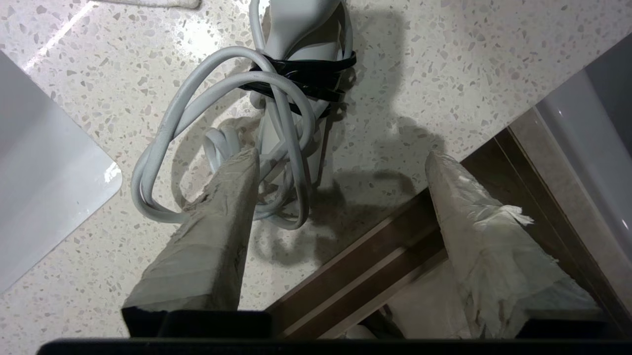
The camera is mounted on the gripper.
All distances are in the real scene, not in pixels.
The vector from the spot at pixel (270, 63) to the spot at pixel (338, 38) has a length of 41 mm.
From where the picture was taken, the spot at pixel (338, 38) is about 165 mm away.
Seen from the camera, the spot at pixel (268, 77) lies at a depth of 146 mm.
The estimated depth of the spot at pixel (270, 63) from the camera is 151 mm.
